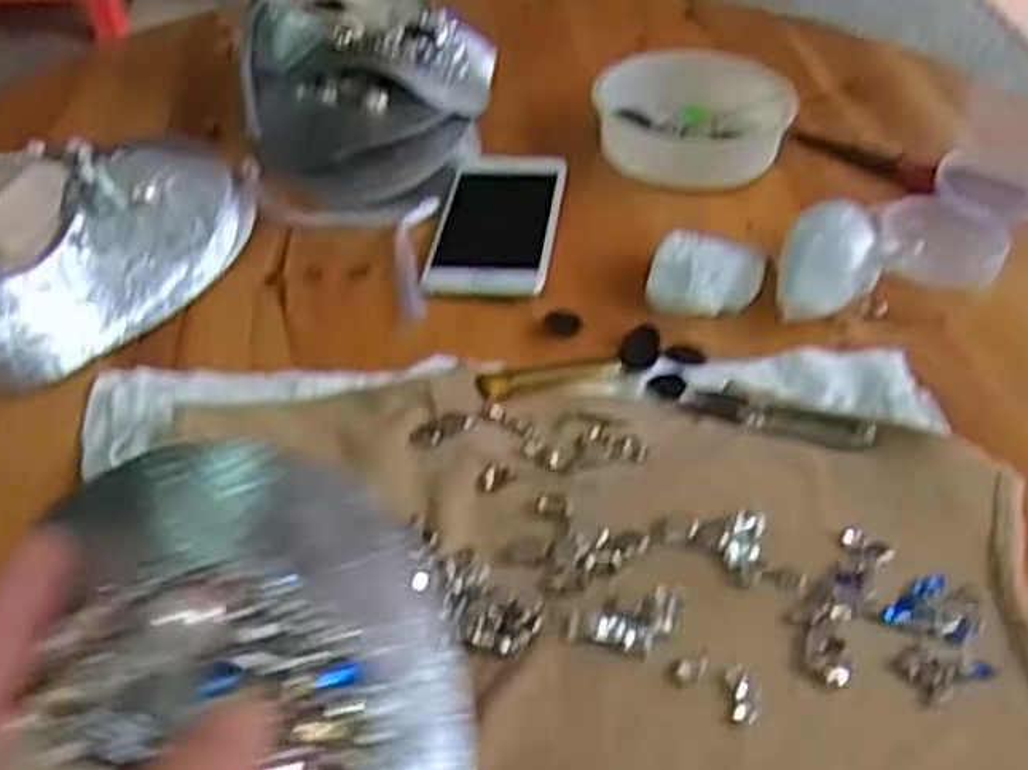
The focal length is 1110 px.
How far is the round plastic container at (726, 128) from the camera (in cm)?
83.0
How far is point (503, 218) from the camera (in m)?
0.733
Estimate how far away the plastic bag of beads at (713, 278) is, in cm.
69.0
